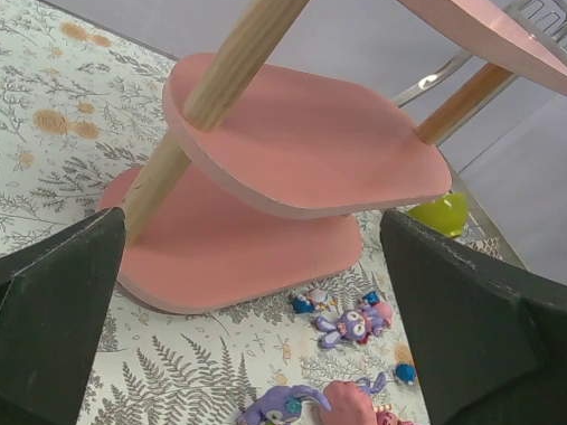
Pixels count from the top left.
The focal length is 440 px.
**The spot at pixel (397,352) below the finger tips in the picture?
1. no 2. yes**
2. yes

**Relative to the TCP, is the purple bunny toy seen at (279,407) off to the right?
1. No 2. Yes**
2. Yes

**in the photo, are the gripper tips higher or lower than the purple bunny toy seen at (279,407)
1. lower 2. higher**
2. higher

